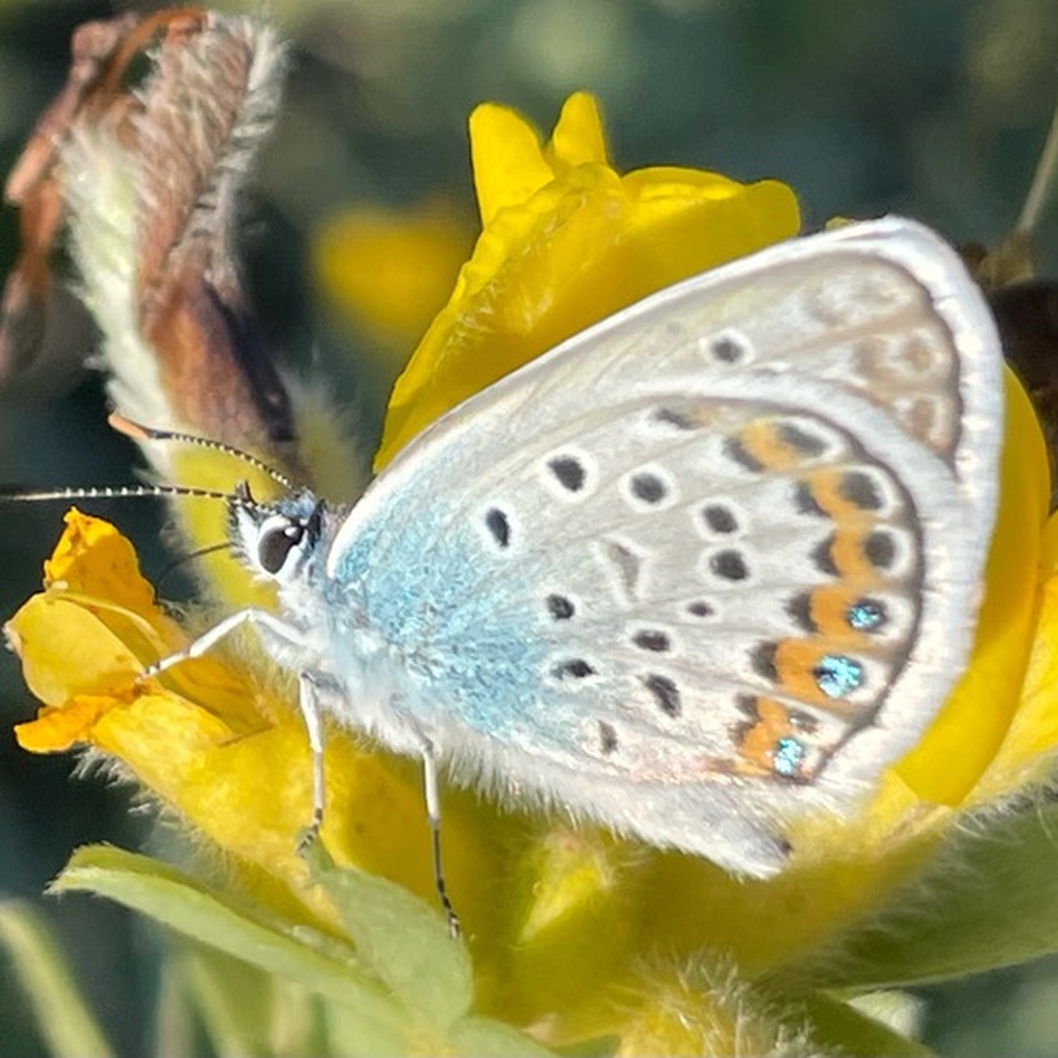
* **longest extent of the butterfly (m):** 0.016
